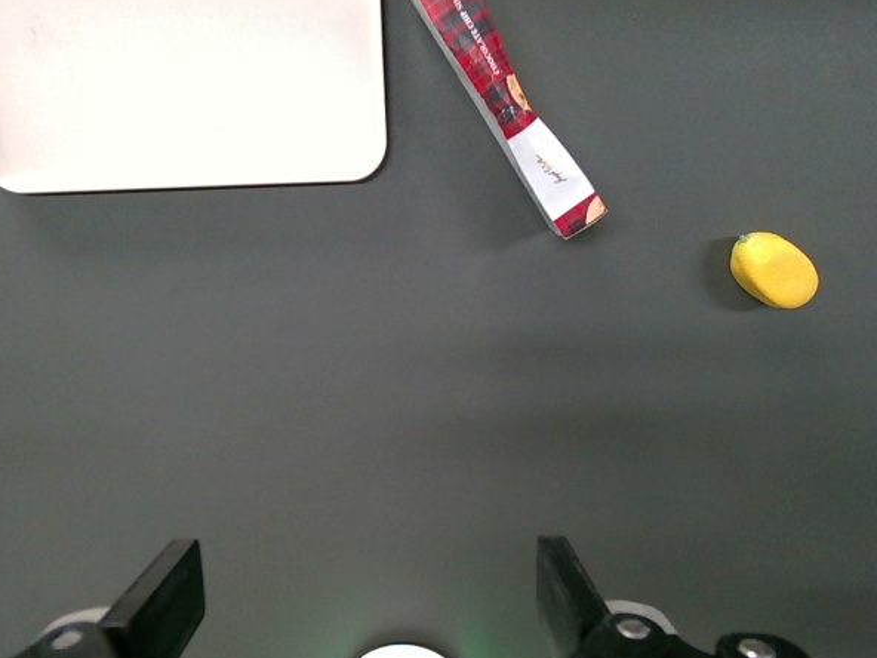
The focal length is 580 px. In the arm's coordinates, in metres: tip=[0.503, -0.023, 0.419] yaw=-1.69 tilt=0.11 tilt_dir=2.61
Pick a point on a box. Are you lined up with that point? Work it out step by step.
Box: pixel (508, 111)
Spot straight below the gripper: (411, 296)
Error right in the image ≈ 0.085 m
Error up in the image ≈ 0.161 m
Image right, in the arm's axes = (cos(yaw), sin(yaw)) = (cos(-1.69), sin(-1.69)) = (-0.119, -0.993)
Image up, in the arm's axes = (-sin(yaw), cos(yaw)) = (0.993, -0.119)
Move = error right × image right + error up × image up = 0.085 × (-0.119, -0.993) + 0.161 × (0.993, -0.119) = (0.150, -0.104) m
New position = tip + move = (0.503, -0.023) + (0.150, -0.104) = (0.653, -0.127) m
Distance to move = √(0.150² + (-0.104)²) = 0.183 m
Lined up (within 0.02 m)? 0.183 ≥ 0.02, so no
